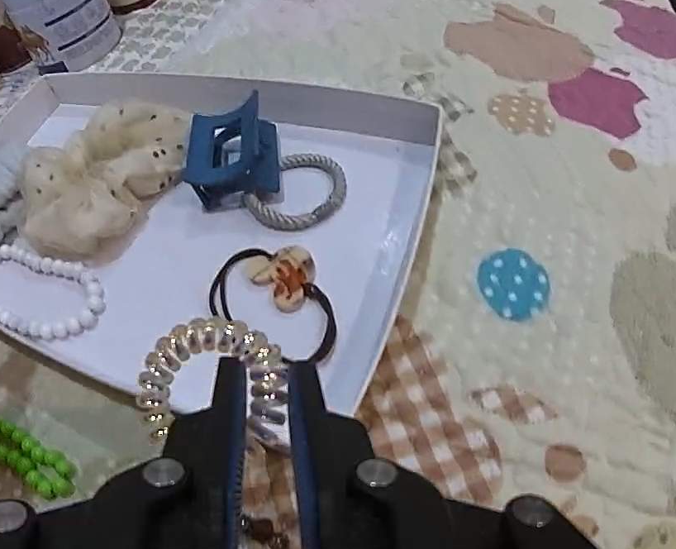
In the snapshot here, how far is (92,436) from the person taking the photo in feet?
0.738

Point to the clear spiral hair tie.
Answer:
(199,365)

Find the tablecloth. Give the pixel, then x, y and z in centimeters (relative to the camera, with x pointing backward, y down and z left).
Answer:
[571, 175], at (-28.8, -5.8, -14.8)

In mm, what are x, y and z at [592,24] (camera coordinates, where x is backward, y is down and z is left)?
(-379, -219, -243)

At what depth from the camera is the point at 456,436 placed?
214mm

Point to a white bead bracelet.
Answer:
[42, 295]

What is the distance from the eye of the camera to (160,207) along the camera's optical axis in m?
0.299

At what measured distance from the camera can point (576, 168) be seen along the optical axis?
29.2 centimetres

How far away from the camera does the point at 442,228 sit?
0.276 meters

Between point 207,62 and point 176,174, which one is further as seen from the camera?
point 207,62

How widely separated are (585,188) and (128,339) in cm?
28.0

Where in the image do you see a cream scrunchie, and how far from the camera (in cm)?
(92, 183), 27.7 cm

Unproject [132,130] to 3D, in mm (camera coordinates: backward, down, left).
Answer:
(-296, -93, 130)

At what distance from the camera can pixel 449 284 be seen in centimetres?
25.7

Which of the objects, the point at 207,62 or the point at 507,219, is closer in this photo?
the point at 507,219

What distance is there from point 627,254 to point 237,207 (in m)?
0.231

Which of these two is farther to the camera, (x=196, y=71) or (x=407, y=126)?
(x=196, y=71)

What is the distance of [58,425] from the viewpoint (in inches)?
8.98

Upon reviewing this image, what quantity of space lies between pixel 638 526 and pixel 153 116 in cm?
36.3

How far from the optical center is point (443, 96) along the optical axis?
1.099 feet

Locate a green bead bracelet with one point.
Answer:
(21, 456)

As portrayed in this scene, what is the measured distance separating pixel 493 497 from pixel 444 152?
0.662 ft

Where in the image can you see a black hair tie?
(273, 295)
